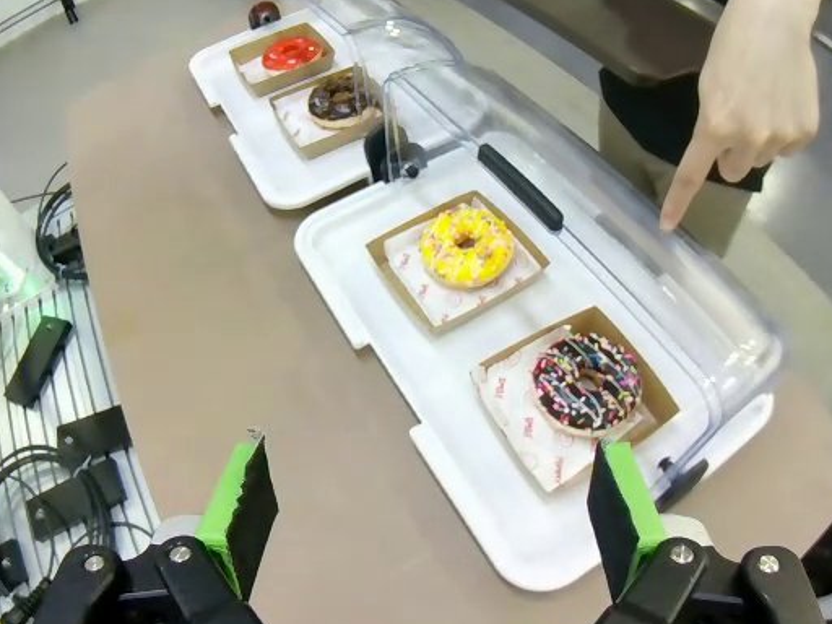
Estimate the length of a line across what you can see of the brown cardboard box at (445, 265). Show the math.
True size ≈ 14.3 cm
Edges: (397, 292), (517, 227)
Apparent size = sqrt((517 - 397)^2 + (292 - 227)^2) = 136 px
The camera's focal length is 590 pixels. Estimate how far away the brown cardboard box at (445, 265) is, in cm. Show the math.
Depth = focal length * true size / apparent size = 590 * 14.3 / 136 = 62.0 cm
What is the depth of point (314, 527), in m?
0.475
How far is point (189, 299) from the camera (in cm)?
62.9
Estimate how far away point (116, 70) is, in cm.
248.6
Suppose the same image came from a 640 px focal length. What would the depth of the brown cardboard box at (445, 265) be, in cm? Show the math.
Depth = focal length * true size / apparent size = 640 * 14.3 / 136 = 67.3 cm
